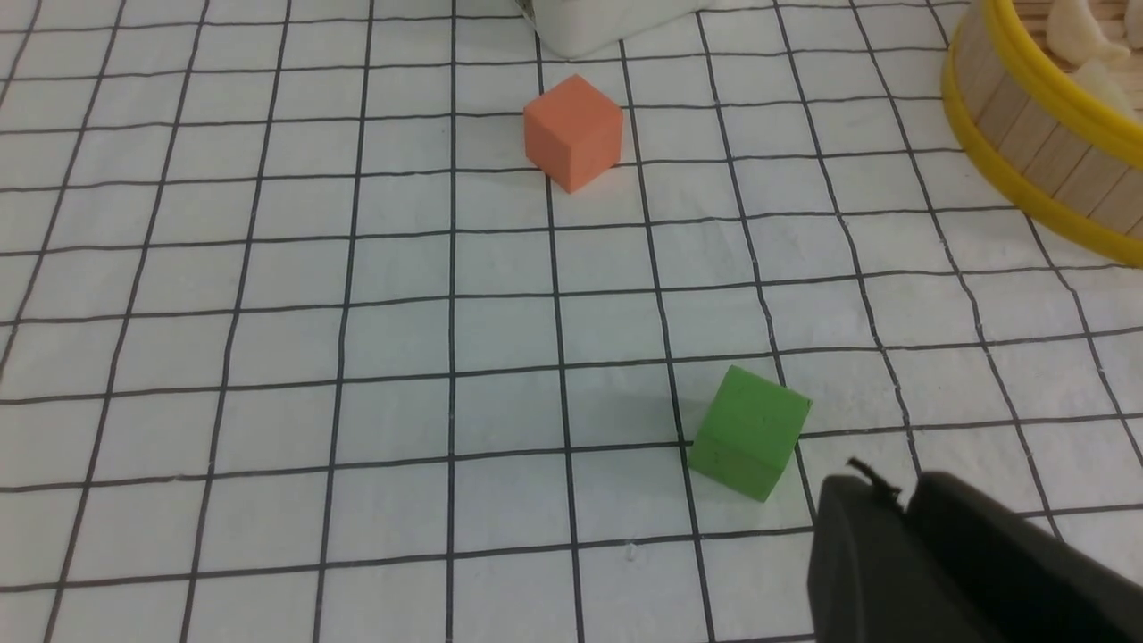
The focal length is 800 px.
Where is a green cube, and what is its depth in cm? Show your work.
Location: (755, 416)
Opposite edges: (725, 484), (772, 383)
Size in pixels = √((772 - 725)² + (484 - 383)²) = 111 px
True size ≈ 4.6 cm
Depth = focal length · true size / size in pixels = 800 · 4.6 / 111 = 33.2 cm
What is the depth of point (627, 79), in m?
0.457
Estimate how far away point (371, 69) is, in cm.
45.3
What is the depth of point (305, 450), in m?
0.334
